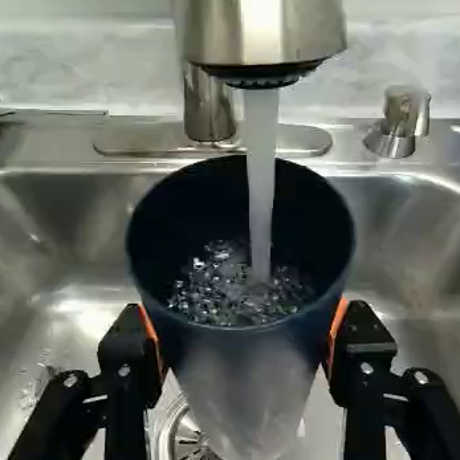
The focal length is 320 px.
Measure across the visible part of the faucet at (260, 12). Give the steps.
Actual size: about 4.8 cm
Endpoints: (174, 23), (340, 3)
Size in the image = sqrt((340 - 174)^2 + (23 - 3)^2) = 167 px
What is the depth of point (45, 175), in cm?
31.7
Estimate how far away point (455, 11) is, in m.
0.339
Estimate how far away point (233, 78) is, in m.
0.092
